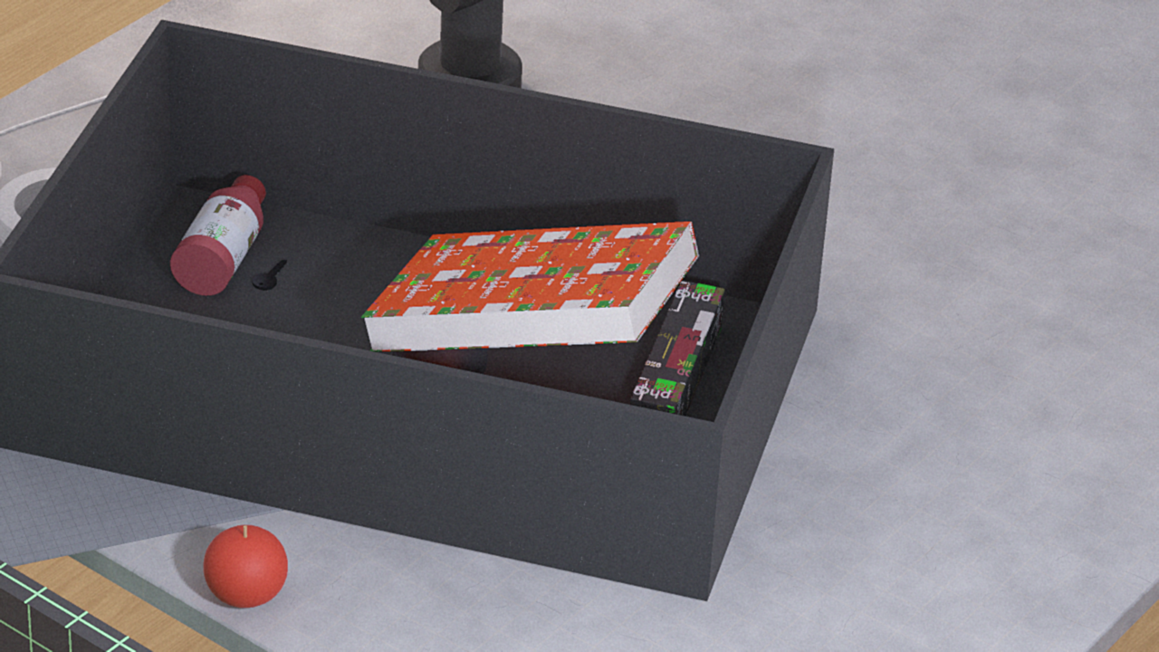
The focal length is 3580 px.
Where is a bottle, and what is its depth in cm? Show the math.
Pixel: (219, 237)
Edge pixels: (196, 218), (247, 250)
Apparent span = √((247 - 196)² + (250 - 218)²) = 60 px
Real span ≈ 5.2 cm
Distance = focal length × real span / apparent span = 3580 × 5.2 / 60 = 310.3 cm
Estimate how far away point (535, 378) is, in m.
3.005
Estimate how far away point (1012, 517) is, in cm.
289.8
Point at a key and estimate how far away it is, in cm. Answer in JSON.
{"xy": [268, 278], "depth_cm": 309.3}
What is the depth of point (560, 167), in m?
3.079
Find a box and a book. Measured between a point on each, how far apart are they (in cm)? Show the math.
Box: pixel (681, 349), depth ≈ 297.2 cm
Book: pixel (532, 287), depth ≈ 286.6 cm
Gap in the image plane ≈ 13.2 cm
Depth gap = 297.2 - 286.6 = 10.6 cm
Straight-line distance = √(gap in the image plane² + depth gap²) = √(13.2² + 10.6²) = 16.9 cm
